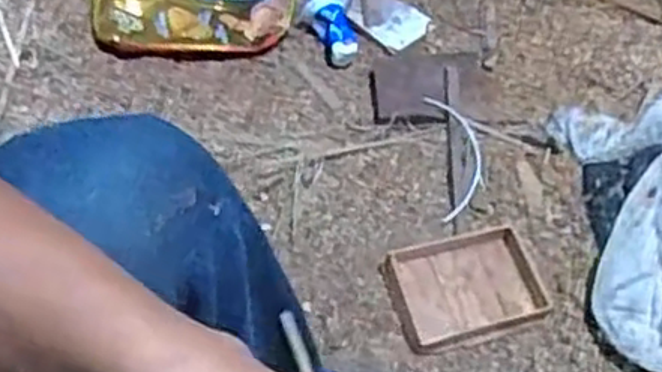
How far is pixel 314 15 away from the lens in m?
1.26

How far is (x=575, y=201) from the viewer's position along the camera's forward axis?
1078 millimetres

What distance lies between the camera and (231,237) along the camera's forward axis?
532 millimetres

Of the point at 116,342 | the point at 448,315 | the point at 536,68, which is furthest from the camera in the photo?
the point at 536,68

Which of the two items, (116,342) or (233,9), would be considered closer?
(116,342)

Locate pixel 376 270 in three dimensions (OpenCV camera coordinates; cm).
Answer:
(5.3, 10.0, 104.8)

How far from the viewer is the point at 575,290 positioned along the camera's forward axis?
1029 millimetres

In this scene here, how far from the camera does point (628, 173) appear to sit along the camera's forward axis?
42.03 inches

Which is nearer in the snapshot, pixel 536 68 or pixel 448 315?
pixel 448 315

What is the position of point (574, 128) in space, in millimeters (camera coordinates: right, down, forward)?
(303, -72, 1127)

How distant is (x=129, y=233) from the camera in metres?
0.45

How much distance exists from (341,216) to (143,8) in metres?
0.44

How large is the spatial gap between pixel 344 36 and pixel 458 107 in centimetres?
18.7

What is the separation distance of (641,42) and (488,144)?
0.28 meters

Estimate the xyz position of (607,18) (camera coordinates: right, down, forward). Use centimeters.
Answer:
(38.6, -23.4, 127.2)

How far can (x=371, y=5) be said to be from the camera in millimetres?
1299

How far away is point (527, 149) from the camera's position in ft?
3.72

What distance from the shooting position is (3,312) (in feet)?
1.16

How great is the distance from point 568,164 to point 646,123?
10.0cm

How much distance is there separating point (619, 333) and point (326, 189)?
37.7cm

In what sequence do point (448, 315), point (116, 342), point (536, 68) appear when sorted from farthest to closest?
point (536, 68) → point (448, 315) → point (116, 342)

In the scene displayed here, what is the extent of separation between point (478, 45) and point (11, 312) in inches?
39.22
